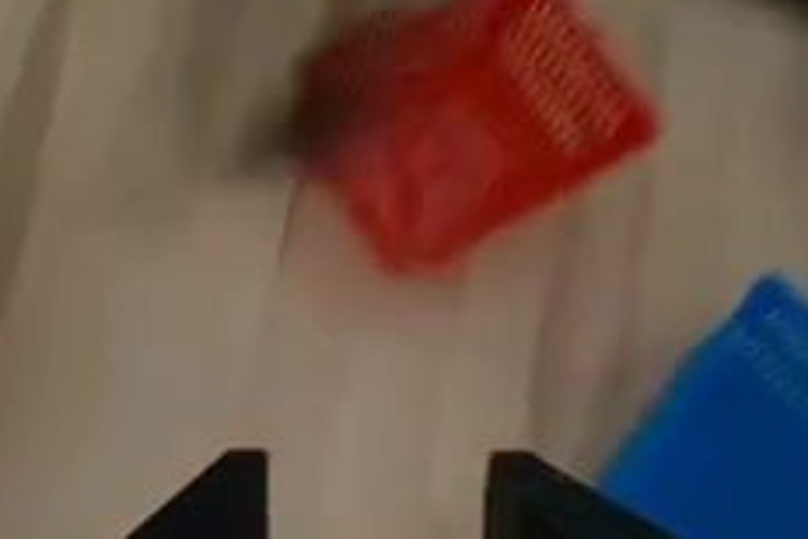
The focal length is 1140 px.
Does the blue basket near (767, 463) appear to the left or to the right of the red basket near (480, 106) in the frame?
right
Quick check: is the red basket near (480, 106) less than 20 cm wide?
yes
To get the blue basket near (767, 463) onto the red basket near (480, 106), is the required image direction down or up?
up
